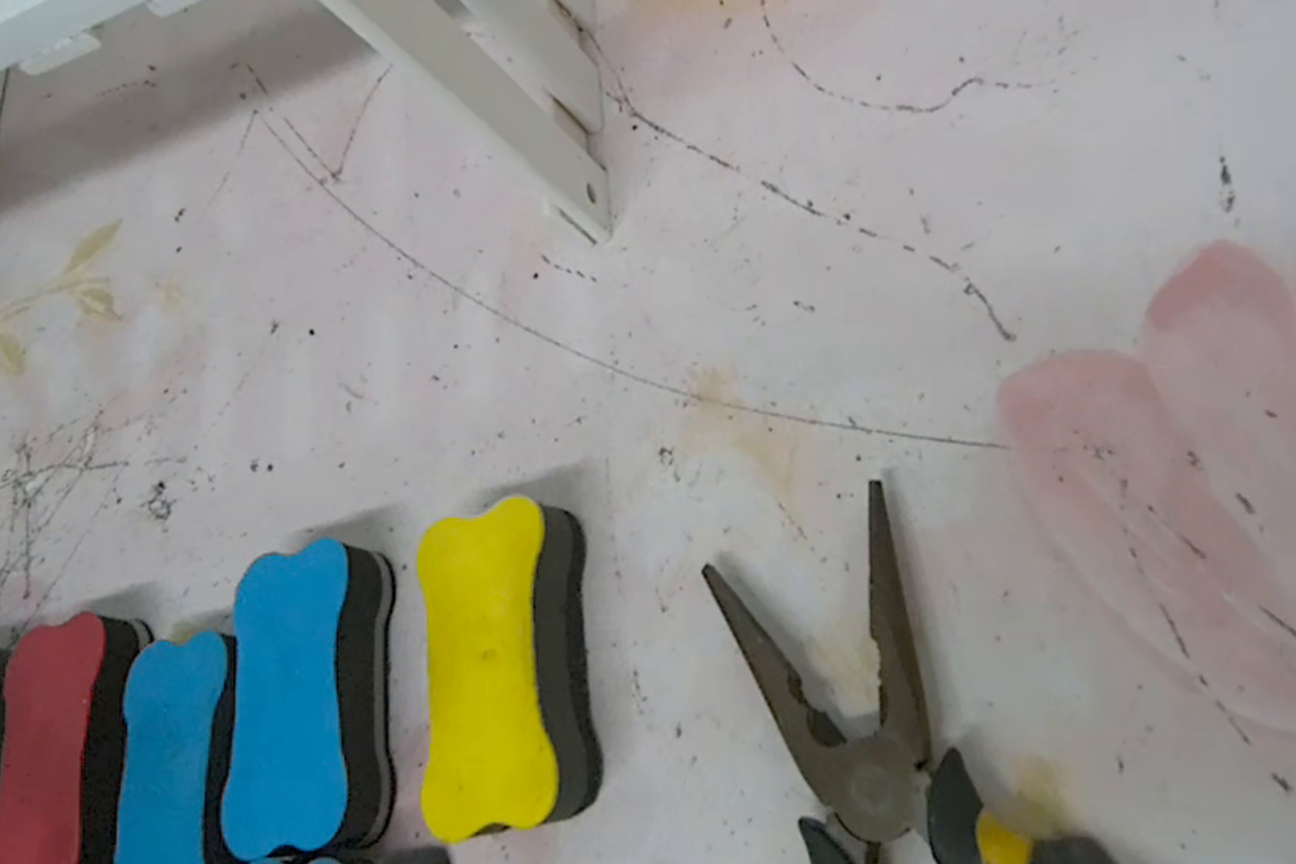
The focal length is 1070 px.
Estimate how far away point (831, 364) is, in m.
0.267
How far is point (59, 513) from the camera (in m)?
0.360
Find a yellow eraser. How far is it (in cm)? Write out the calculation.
Location: (513, 771)
Opposite edges: (429, 673), (584, 661)
Span in pixels = sqrt((584 - 429)^2 + (673 - 661)^2) = 155 px
True span: about 3.8 cm
Depth = focal length * true span / span in pixels = 1070 * 3.8 / 155 = 26.2 cm
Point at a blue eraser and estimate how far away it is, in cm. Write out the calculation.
Location: (313, 605)
Opposite edges: (236, 699), (385, 700)
Span in pixels = sqrt((385 - 236)^2 + (700 - 699)^2) = 149 px
True span: about 4.0 cm
Depth = focal length * true span / span in pixels = 1070 * 4.0 / 149 = 28.7 cm
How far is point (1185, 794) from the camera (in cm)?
20.8
